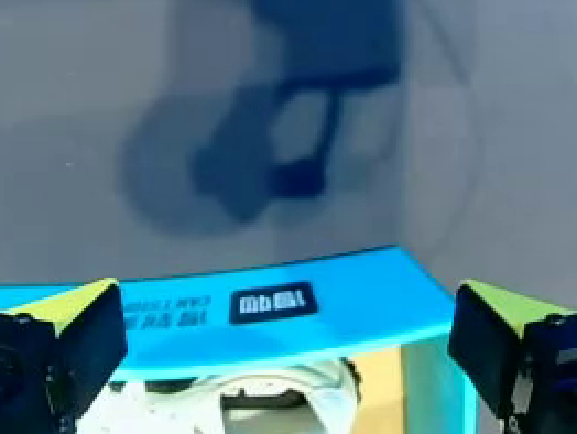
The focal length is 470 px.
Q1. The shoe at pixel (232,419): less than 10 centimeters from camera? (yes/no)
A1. No.

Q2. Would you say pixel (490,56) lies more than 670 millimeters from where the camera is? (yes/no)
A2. No.

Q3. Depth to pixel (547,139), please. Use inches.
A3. Approximately 14.7 inches.

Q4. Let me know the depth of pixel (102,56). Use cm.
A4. Maybe 32.8 centimeters.

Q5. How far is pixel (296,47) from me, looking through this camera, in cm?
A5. It's about 33.8 centimeters away.

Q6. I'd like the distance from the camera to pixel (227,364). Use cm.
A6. It's roughly 24.2 centimeters from the lens.

